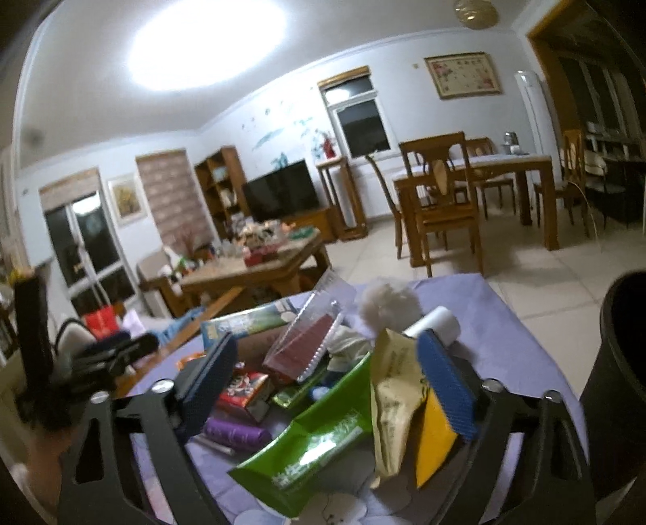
### the depth at the surface at (199, 281), in metres? Return JSON.
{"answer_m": 2.10}

### I want to know how far the surface at (156, 223) is from the camera. Answer in metres. Return JSON.
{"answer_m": 3.10}

### Can you measure the surface at (328, 117) to the surface at (380, 228), in metres? Return JSON.
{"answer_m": 1.84}

### How far away from the viewer does the surface at (205, 196) sit, in metres? Return JSON.
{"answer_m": 3.99}

### So how far away from us is the surface at (380, 228) in this picture, in metres? Return JSON.
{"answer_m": 3.47}

### Quick one: the surface at (230, 227) nearer the lens than the surface at (328, 117)? Return JSON.
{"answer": false}

